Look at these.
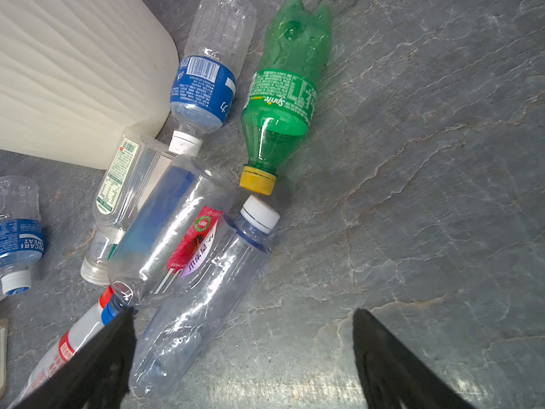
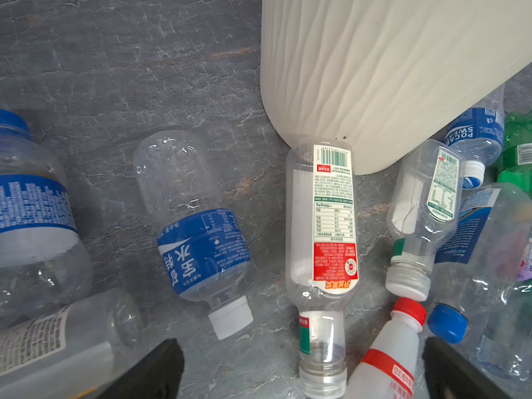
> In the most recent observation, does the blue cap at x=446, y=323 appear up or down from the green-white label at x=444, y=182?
down
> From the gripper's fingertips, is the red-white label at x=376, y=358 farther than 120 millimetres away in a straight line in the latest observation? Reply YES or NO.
YES
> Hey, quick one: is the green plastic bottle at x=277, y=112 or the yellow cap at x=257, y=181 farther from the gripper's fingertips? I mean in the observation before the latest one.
the green plastic bottle
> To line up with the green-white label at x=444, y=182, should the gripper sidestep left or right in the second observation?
right
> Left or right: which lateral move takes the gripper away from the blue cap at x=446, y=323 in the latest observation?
left
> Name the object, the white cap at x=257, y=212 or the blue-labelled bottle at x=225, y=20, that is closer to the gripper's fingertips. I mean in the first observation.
the white cap
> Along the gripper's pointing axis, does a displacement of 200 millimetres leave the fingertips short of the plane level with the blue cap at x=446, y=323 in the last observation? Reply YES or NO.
NO
